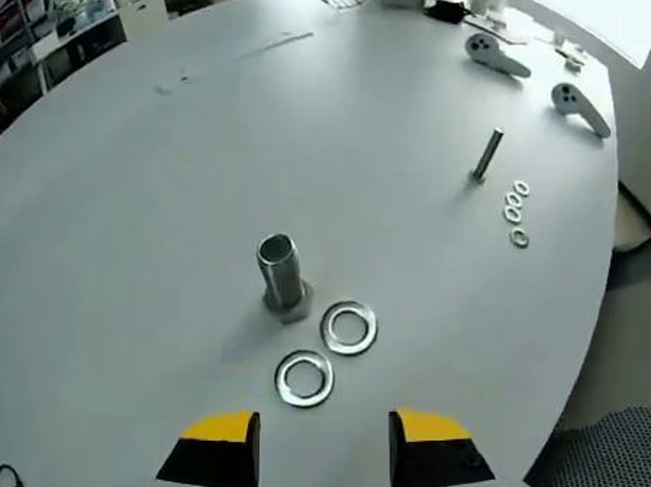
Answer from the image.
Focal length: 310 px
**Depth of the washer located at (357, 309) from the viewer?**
Approximately 19.9 cm.

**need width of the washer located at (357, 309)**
Probably around 3.5 cm.

